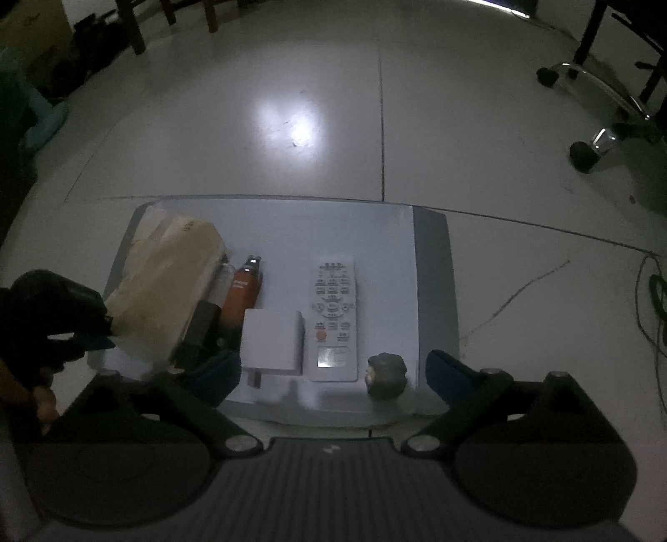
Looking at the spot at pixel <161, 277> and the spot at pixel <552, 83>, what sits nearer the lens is the spot at pixel <161, 277>.
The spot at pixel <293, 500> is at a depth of 4 cm.
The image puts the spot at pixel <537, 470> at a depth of 4 cm.
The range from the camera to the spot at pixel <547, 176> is 42 cm.
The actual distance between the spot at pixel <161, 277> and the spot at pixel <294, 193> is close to 21 cm.
